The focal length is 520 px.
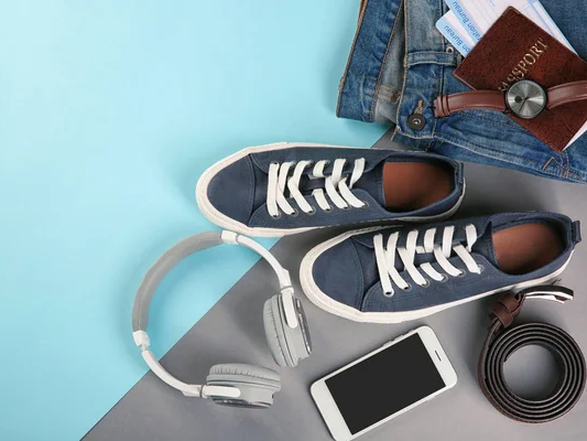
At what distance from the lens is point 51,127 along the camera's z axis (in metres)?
0.89

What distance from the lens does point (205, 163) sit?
0.88 m

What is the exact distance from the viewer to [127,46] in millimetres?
902

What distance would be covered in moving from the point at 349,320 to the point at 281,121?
352 millimetres

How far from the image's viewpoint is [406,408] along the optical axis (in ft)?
2.63

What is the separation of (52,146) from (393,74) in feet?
1.92

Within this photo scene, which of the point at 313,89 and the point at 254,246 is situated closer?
the point at 254,246

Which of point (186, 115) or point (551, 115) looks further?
point (186, 115)

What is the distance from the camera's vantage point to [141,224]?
2.83 ft

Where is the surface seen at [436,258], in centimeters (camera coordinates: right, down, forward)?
(22, 6, 79)

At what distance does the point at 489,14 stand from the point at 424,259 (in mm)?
376

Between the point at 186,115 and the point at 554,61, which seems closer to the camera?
the point at 554,61

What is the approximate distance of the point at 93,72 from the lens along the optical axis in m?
0.90

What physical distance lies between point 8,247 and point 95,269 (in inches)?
6.1

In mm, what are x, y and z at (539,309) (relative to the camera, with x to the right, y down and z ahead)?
(395, 142, 830)

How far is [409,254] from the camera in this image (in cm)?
80

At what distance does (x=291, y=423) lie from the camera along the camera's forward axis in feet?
2.69

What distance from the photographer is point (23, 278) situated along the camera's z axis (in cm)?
86

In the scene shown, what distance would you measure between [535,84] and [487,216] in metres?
0.20

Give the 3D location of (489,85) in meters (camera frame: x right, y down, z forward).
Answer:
(0.29, -0.20, 0.76)

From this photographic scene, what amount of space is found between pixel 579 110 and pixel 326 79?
39cm
